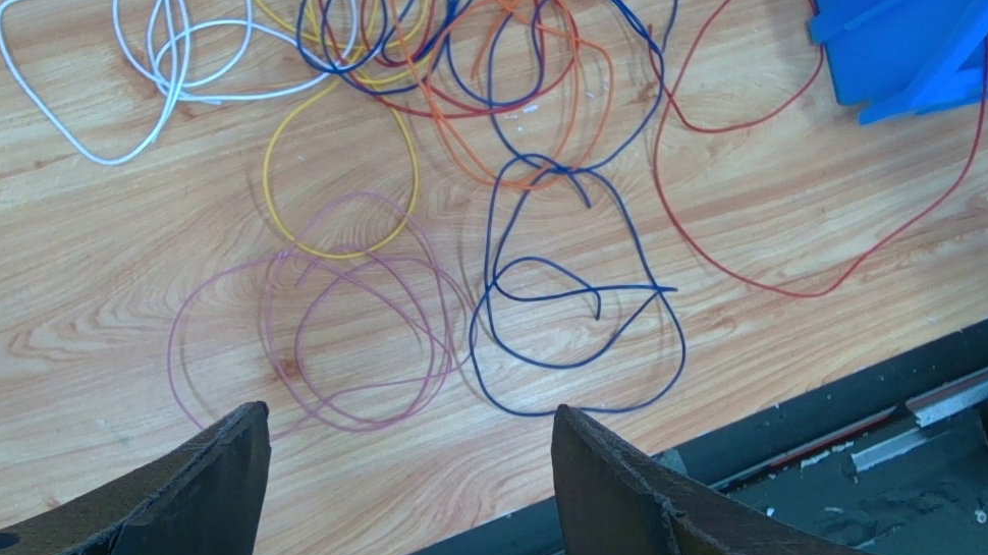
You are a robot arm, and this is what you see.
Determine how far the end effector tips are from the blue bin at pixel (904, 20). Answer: 15.2 in
